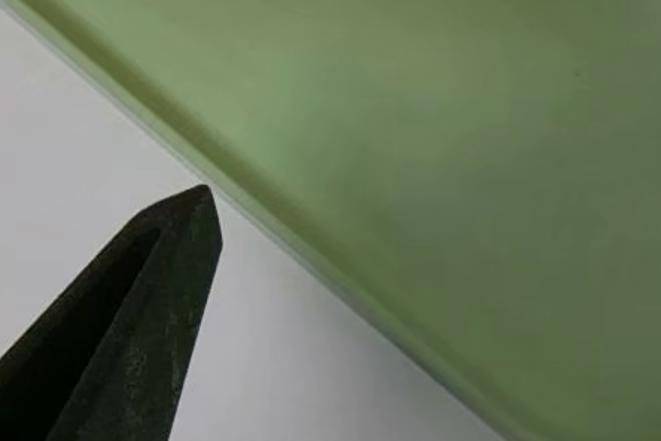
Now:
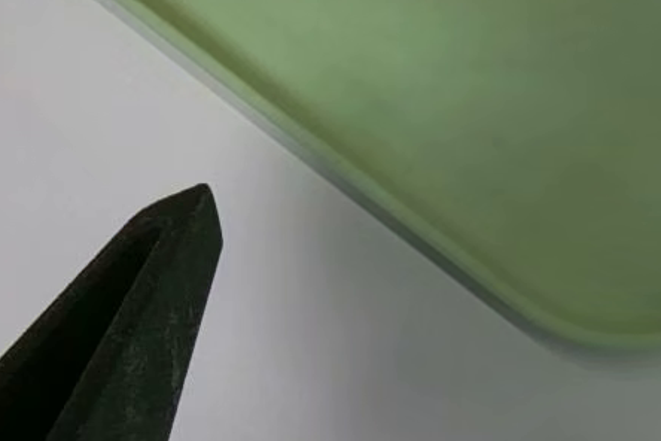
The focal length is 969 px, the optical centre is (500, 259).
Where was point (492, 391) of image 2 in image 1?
out of view
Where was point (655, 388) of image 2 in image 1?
out of view
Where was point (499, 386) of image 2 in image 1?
out of view
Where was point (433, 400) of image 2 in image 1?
out of view
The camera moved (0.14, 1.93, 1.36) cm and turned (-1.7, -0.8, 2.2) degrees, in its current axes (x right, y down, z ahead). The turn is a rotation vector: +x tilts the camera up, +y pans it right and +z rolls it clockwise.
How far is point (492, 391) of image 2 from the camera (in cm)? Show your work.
In image 1: out of view, so can't triangulate
Estimated depth ≈ 20.0 cm
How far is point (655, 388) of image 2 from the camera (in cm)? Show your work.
In image 1: out of view, so can't triangulate
Estimated depth ≈ 19.7 cm
